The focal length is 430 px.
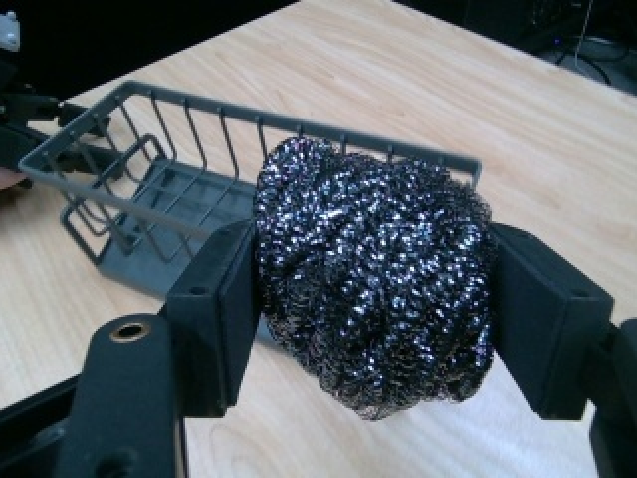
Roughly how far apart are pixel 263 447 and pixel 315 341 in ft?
0.569

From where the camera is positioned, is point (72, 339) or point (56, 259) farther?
point (56, 259)

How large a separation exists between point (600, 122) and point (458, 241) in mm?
384

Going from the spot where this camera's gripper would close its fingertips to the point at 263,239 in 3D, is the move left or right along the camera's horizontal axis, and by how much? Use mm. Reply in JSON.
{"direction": "left", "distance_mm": 24}

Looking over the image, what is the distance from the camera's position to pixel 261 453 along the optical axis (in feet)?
0.753

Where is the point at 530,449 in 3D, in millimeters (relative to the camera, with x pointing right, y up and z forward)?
(110, -108, 218)

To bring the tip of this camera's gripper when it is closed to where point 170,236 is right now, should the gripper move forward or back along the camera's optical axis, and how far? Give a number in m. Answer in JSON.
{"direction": "forward", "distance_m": 0.183}

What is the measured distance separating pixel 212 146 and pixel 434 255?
0.350 metres

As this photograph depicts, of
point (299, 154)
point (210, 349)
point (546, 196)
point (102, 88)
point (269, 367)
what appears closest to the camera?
point (210, 349)

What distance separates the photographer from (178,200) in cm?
29.4

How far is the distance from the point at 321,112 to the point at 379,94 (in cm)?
6.3

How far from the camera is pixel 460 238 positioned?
3.29 inches

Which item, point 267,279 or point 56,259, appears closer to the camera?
point 267,279

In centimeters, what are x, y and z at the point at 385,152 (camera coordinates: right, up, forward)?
(3.5, 4.6, 22.8)

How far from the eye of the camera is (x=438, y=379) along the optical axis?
0.082 metres

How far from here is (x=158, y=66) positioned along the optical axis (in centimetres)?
50.3

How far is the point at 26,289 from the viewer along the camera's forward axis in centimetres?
31.2

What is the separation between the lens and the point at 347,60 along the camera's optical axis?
47.6 cm

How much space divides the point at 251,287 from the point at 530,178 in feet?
1.022

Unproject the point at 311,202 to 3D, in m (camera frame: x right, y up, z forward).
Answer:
(-0.001, 0.008, 0.090)

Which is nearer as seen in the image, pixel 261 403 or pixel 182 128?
pixel 261 403

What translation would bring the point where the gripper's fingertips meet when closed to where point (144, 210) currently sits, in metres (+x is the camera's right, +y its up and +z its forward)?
(-0.095, 0.020, 0.096)

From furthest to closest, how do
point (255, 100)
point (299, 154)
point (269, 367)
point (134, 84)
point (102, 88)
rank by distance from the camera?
point (102, 88), point (255, 100), point (134, 84), point (269, 367), point (299, 154)

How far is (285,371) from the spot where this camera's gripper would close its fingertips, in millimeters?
164

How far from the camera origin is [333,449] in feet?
0.746

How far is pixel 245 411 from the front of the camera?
244 mm

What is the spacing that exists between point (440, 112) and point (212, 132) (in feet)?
0.712
